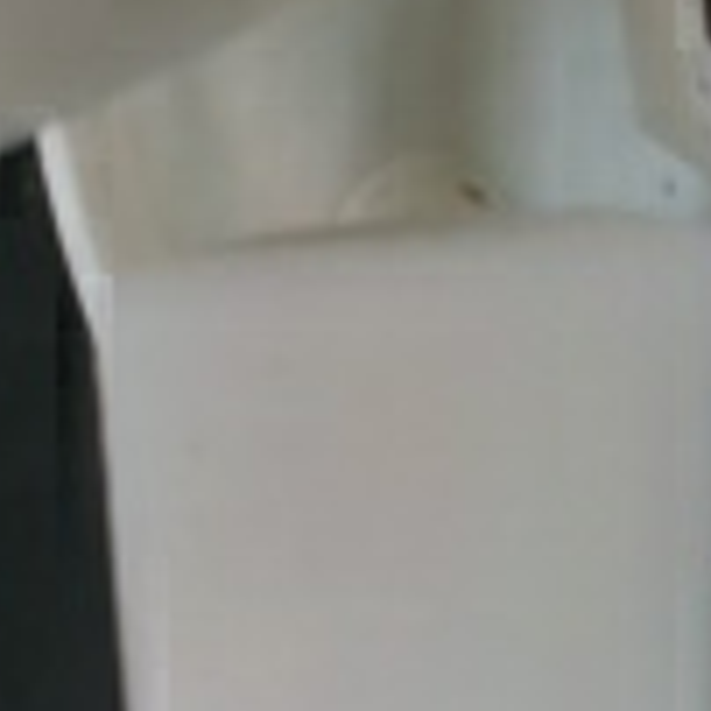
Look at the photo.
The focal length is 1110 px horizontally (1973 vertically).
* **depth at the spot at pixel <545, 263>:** 69mm
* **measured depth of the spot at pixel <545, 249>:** 69mm
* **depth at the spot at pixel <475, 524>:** 70mm
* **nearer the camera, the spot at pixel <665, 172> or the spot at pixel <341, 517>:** The spot at pixel <341, 517>
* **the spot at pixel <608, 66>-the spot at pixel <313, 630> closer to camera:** The spot at pixel <313, 630>
